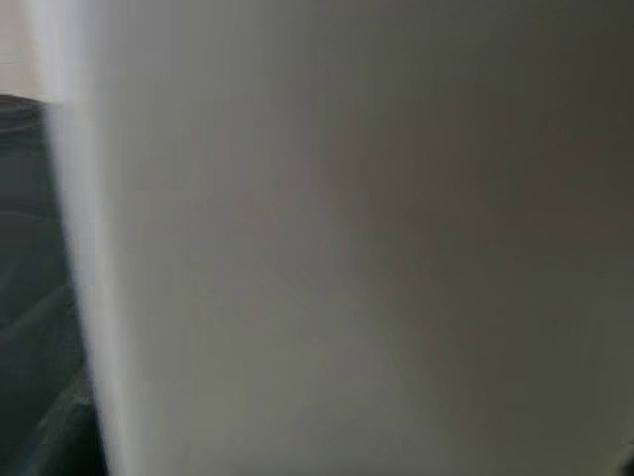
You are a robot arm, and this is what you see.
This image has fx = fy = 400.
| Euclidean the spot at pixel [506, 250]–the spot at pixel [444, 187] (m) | 0.02 |
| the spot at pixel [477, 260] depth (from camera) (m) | 0.08 |
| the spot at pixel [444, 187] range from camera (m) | 0.07 |
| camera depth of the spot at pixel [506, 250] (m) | 0.08 |
